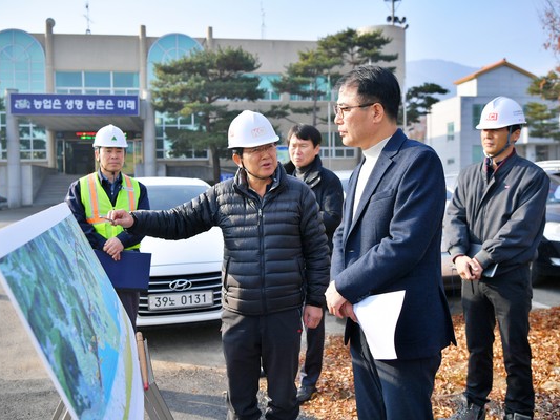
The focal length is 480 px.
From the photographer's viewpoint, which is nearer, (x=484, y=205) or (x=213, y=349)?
(x=484, y=205)

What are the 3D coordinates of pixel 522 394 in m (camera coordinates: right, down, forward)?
(1.45, 1.10, 2.89)

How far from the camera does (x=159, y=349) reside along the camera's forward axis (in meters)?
4.74

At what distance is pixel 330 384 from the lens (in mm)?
3763

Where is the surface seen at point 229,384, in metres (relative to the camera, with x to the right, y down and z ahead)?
(-0.29, 1.01, 2.77)

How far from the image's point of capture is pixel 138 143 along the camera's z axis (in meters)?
32.4

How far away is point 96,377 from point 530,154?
155ft

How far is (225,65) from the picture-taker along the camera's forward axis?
28.2m

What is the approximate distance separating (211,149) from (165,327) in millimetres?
24276

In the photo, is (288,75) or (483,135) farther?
(288,75)

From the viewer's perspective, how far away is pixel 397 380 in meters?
1.97

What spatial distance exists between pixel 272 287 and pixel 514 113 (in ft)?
6.20

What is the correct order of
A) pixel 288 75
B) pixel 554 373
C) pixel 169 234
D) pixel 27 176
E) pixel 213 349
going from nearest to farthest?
pixel 169 234
pixel 554 373
pixel 213 349
pixel 27 176
pixel 288 75

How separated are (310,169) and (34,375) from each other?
2975 millimetres

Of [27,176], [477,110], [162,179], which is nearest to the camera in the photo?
[162,179]

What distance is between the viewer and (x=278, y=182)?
2.77m

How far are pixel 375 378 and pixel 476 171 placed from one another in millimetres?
1726

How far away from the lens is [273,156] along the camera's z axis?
2763mm

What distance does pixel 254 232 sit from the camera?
8.89 ft

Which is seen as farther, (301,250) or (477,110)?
(477,110)

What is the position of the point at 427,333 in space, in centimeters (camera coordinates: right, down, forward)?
(60, 50, 195)

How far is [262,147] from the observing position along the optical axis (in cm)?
273

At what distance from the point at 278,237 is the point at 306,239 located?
21cm
